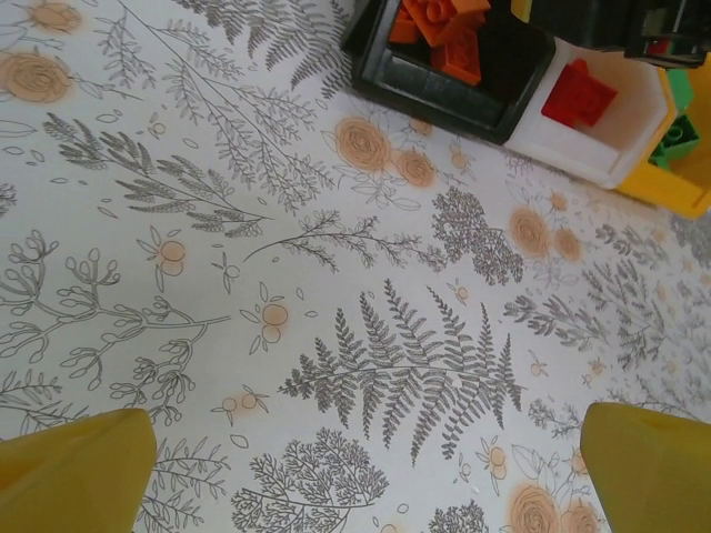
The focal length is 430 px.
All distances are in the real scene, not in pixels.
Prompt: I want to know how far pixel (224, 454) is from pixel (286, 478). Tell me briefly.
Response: The distance is about 30 mm.

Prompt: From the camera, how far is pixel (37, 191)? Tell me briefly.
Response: 188 mm, roughly.

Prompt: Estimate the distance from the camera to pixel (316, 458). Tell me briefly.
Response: 207 mm or so.

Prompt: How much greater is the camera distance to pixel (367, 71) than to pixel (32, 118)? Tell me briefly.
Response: Approximately 59 mm.

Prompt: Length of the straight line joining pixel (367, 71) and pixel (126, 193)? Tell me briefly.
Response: It comes to 150 mm.

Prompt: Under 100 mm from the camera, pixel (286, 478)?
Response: no

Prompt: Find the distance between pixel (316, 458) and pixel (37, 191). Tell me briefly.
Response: That's roughly 175 mm.

